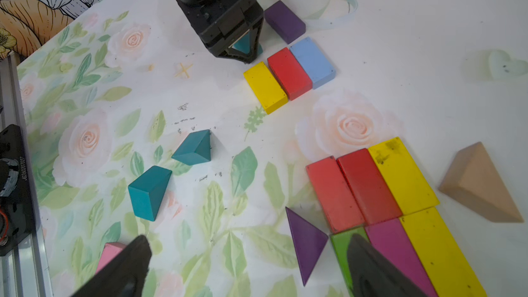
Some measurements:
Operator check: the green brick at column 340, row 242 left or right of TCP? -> Right, as far as I can tell.
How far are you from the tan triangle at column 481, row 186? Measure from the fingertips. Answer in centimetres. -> Around 19.1 cm, I'd say.
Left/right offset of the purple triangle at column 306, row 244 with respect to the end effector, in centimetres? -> 4.8 cm right.
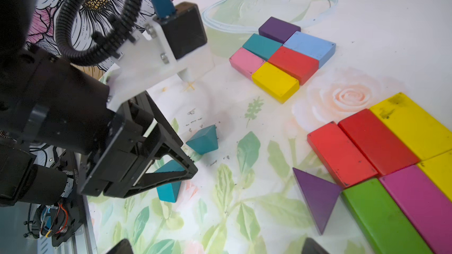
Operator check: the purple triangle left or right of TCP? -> Right, as far as I can tell.
